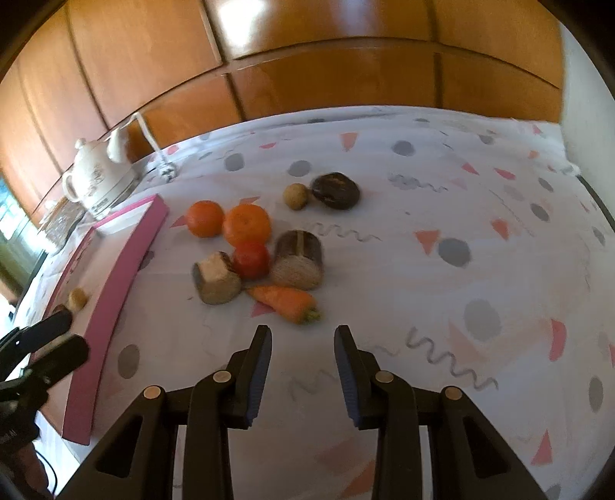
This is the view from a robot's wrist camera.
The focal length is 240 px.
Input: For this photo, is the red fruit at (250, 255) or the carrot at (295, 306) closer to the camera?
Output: the carrot
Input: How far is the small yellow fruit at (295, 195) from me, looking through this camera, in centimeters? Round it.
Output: about 22 centimeters
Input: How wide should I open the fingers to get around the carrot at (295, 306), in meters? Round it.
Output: about 0.02 meters
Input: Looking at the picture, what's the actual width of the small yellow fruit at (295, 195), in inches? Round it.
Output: about 1 inch
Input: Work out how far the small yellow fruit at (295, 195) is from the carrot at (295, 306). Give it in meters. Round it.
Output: about 0.12 meters
